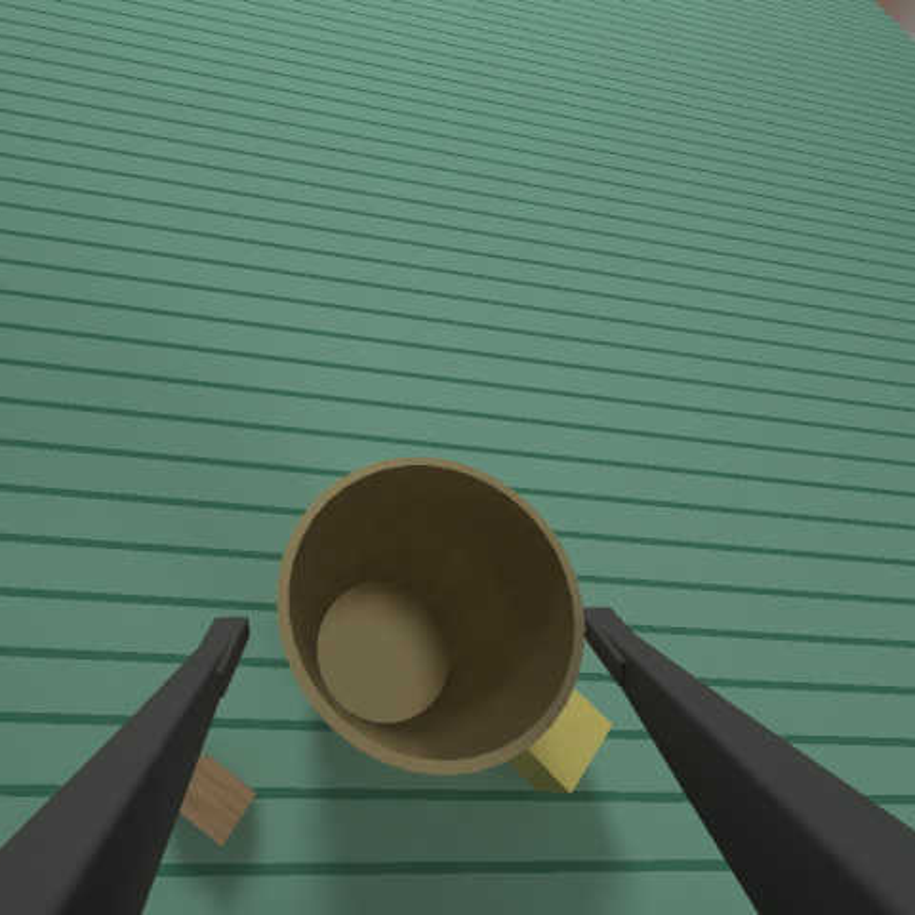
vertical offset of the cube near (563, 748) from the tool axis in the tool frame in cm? Down: 5.2cm.
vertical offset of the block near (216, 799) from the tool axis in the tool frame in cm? Down: 6.2cm.
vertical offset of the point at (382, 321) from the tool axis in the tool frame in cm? Up: 9.9cm.
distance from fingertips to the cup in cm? 6.1cm.
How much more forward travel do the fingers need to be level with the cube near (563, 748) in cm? 0.7cm.
